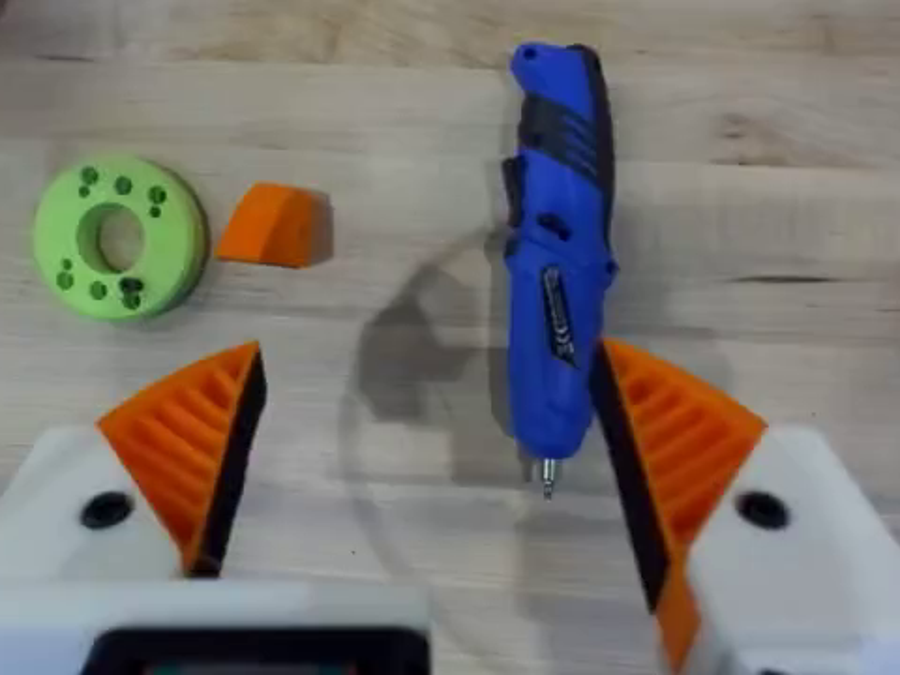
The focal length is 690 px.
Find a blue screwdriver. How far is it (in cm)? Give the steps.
Location: (561, 179)
Edge pixels: (556, 47), (563, 459)
Apparent size = √((563 − 556)² + (459 − 47)²) = 412 px
Real size ≈ 20.0 cm
Distance = focal length × real size / apparent size = 690 × 20.0 / 412 = 33.5 cm
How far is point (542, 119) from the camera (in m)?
0.332
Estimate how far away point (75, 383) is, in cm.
39.3
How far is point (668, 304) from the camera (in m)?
0.367
